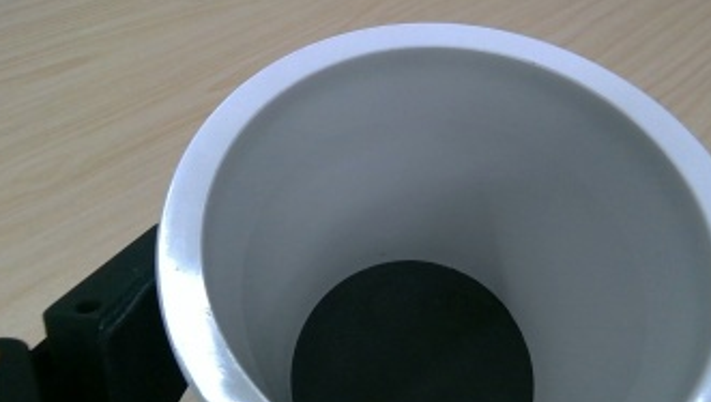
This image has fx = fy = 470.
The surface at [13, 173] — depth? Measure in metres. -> 0.198 m
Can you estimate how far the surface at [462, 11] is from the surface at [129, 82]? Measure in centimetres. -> 17.7 cm
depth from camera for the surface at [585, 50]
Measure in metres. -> 0.241 m
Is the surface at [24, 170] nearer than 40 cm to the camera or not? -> yes
